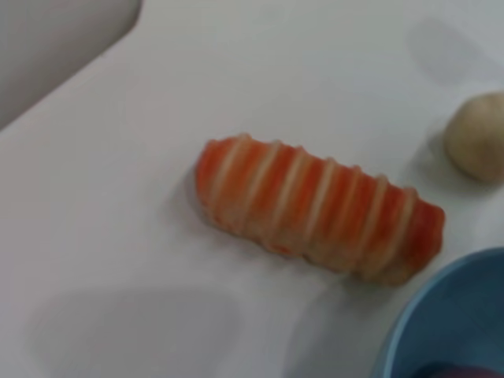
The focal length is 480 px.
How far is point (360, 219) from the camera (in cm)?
25.0
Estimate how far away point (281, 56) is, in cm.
37.0
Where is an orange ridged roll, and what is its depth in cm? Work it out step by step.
Location: (307, 206)
Edge pixels: (196, 169), (439, 251)
Size in the image = √((439 - 196)² + (251 - 169)²) = 256 px
True size ≈ 13.9 cm
Depth = focal length × true size / size in the image = 480 × 13.9 / 256 = 26.1 cm
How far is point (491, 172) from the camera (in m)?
0.298
